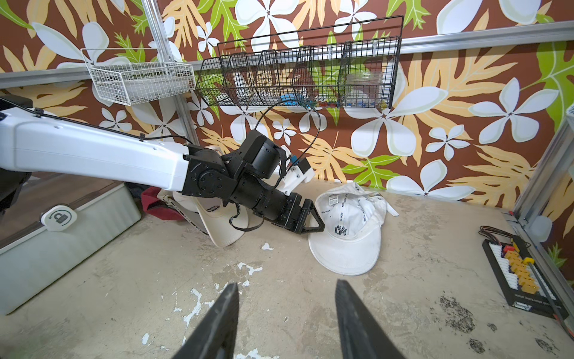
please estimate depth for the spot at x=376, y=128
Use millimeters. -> 621 millimeters.
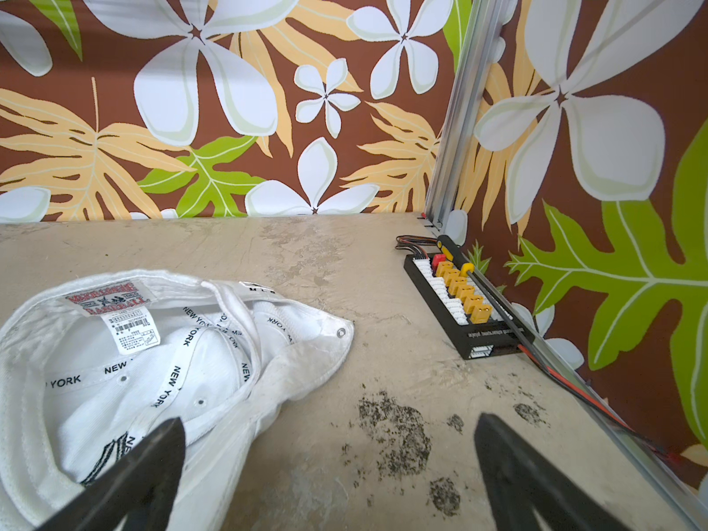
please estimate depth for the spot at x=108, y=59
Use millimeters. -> 343 millimeters.
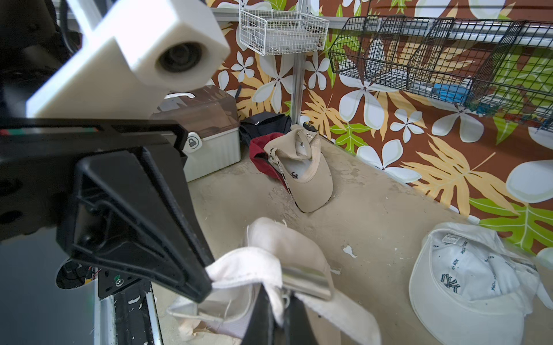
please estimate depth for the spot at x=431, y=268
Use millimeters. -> 386 millimeters.
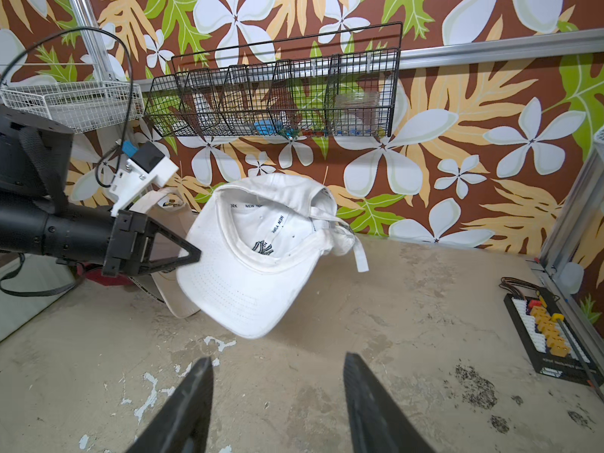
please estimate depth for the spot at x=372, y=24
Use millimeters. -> 522 millimeters.
